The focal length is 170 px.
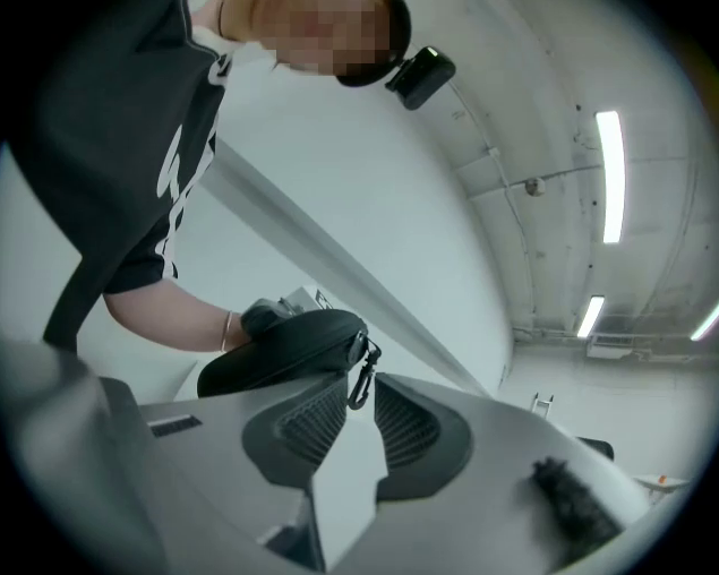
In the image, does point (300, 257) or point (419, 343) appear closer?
point (300, 257)

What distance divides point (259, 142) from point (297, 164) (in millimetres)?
199

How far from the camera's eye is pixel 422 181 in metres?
1.143

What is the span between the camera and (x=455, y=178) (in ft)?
4.912

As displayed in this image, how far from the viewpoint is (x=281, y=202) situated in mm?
672

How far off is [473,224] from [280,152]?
198.5 centimetres

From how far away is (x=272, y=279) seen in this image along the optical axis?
0.731 metres

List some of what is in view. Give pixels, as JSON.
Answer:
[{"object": "case", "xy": [285, 350]}, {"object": "small black clip", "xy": [361, 382]}]

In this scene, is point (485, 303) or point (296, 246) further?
point (485, 303)

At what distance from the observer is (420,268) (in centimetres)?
107.7

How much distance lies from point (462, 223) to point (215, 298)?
1.981m

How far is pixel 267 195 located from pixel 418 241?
0.912m

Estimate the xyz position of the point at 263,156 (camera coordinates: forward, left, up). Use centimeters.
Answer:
(55.5, 40.4, 54.8)

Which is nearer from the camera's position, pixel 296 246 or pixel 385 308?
pixel 296 246

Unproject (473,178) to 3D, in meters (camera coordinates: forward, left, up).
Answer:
(1.424, -1.215, 1.166)

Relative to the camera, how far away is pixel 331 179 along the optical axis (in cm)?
73.1

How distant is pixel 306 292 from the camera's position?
0.233m

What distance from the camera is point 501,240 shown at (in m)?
1.827
